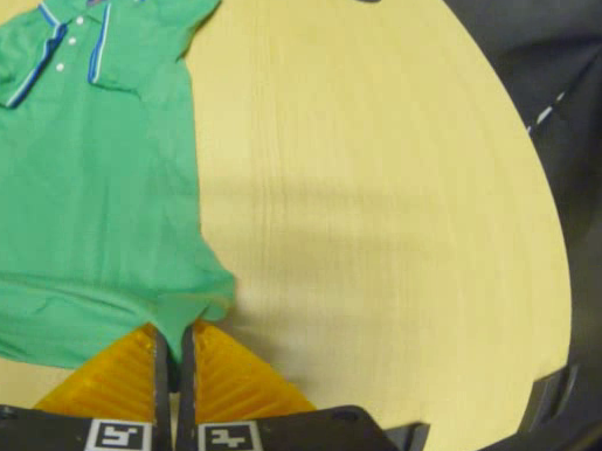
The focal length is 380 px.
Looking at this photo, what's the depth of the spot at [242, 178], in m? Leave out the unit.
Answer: 0.295
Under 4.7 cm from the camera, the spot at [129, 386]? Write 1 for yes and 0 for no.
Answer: 0
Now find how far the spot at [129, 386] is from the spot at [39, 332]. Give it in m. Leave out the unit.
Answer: 0.168
